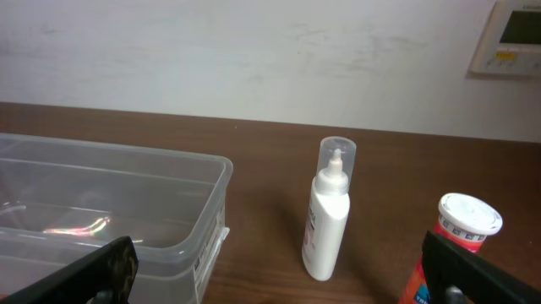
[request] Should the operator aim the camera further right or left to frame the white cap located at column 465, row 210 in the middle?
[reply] Right.
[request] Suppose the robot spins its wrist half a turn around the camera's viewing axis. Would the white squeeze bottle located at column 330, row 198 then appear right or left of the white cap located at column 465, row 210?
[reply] Right.
